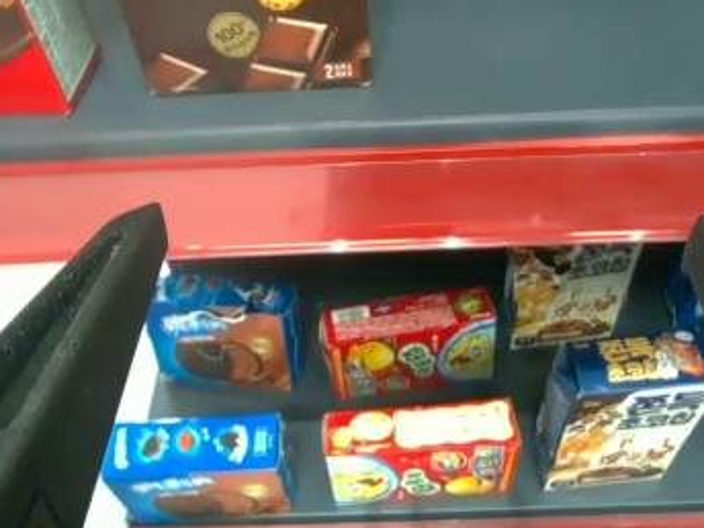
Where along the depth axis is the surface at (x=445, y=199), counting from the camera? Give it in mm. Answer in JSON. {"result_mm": 245}
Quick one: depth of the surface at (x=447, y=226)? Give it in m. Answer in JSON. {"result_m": 0.248}
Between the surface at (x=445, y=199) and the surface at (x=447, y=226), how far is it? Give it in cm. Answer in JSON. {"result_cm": 1.0}
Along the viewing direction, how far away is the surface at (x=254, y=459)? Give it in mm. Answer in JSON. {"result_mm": 470}
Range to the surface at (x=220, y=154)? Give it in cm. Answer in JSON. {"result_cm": 24.6}
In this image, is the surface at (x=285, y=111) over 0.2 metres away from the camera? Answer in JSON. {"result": true}
